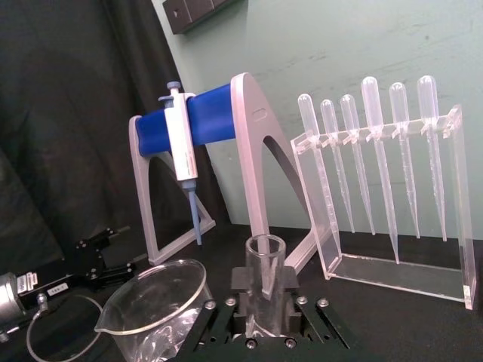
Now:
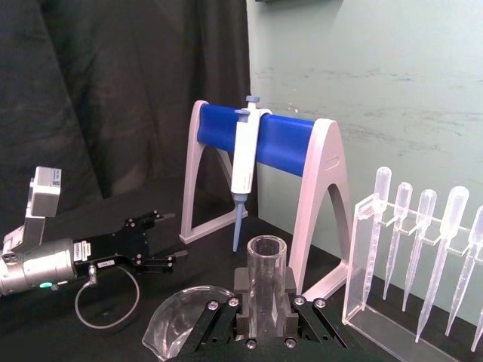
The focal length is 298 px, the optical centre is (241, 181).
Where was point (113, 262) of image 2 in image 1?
[66, 285]
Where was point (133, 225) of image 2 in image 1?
[84, 245]
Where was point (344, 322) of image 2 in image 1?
[327, 276]
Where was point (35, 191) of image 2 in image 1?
out of view
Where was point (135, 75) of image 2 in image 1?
[73, 124]
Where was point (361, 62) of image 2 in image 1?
[280, 57]
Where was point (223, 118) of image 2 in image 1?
[156, 121]
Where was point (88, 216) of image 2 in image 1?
hidden
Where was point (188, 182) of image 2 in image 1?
[142, 200]
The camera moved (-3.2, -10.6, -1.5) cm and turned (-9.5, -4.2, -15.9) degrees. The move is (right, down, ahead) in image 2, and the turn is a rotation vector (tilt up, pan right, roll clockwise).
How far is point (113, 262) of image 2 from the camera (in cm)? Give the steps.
Match in image 1: (66, 285)
Lens distortion: small
Without the rotation = (66, 285) rotated by (9.5, 4.2, 15.9) degrees = (85, 185)
Disparity in y = 185 - 262 = -77 px
Pixels from centre = 185 - 181 = 4 px
Depth = (focal length × move down - pixels from centre × move ahead) / disparity = (298 × (-10.6) - 4 × (-1.5)) / (-77) = (-3158.8 - (-6)) / (-77) = -3152.8 / (-77) = 40.9 cm
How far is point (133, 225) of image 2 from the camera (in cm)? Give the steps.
Match in image 1: (84, 245)
Lens distortion: small
Without the rotation = (84, 245) rotated by (9.5, 4.2, 15.9) degrees = (108, 154)
Disparity in y = 154 - 225 = -71 px
Pixels from centre = 154 - 181 = -27 px
Depth = (focal length × move down - pixels from centre × move ahead) / disparity = (298 × (-10.6) - (-27) × (-1.5)) / (-71) = (-3158.8 - 40.5) / (-71) = -3199.3 / (-71) = 45.1 cm
